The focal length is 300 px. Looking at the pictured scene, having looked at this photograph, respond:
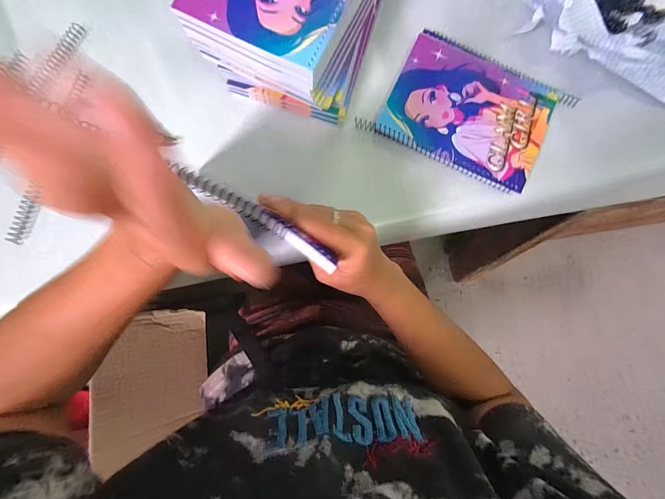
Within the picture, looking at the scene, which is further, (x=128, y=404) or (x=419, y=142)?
(x=128, y=404)

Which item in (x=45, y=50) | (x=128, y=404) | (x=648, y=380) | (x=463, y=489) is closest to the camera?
(x=463, y=489)

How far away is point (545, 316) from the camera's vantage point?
1177 millimetres

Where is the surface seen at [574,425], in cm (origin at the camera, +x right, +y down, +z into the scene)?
(89.1, 64.9, 109.2)

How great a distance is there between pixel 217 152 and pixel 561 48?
17.34 inches

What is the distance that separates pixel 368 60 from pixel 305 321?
37.4 cm

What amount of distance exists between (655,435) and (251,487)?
66.10 inches

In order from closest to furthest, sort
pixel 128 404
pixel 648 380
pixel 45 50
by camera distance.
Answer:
1. pixel 45 50
2. pixel 128 404
3. pixel 648 380

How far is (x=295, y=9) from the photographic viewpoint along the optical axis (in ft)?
0.93

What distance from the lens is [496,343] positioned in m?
1.15

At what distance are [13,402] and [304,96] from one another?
0.35 metres

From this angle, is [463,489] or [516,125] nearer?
[463,489]

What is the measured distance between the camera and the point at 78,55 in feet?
1.19

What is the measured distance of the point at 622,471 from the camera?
1.13m

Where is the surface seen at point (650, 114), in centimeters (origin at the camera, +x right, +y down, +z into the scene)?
(43.0, -18.3, 40.2)

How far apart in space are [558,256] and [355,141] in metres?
1.17

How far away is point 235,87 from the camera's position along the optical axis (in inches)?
14.18

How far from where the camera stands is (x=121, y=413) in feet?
1.47

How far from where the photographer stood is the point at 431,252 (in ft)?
3.88

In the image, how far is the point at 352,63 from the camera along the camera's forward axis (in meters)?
0.36

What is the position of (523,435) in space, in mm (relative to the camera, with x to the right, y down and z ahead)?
(162, 157, 251)

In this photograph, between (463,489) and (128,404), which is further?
(128,404)

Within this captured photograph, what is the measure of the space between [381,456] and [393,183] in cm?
28.8
